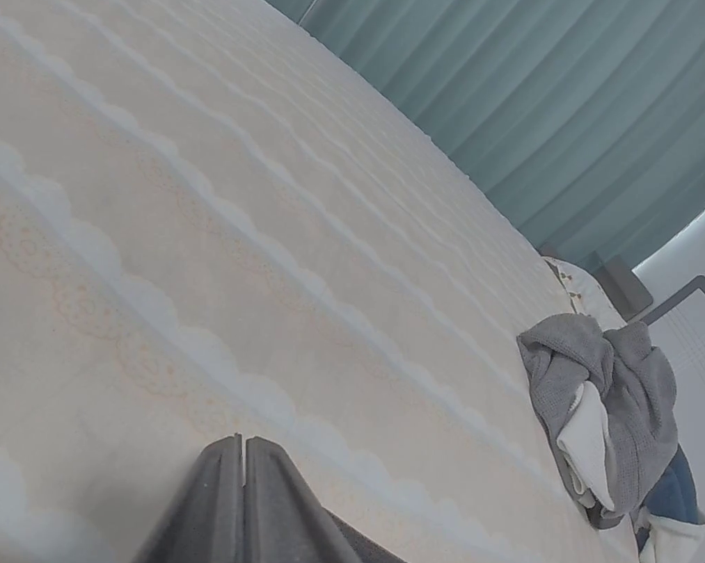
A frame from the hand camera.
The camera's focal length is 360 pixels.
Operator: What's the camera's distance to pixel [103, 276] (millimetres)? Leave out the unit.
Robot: 104
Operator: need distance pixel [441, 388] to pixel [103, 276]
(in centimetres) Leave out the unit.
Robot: 20.0
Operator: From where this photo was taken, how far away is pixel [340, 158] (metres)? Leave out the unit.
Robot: 0.345
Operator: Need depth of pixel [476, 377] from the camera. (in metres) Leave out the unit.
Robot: 0.274
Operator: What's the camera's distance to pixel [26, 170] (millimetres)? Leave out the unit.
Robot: 97
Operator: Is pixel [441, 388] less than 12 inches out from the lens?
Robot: yes
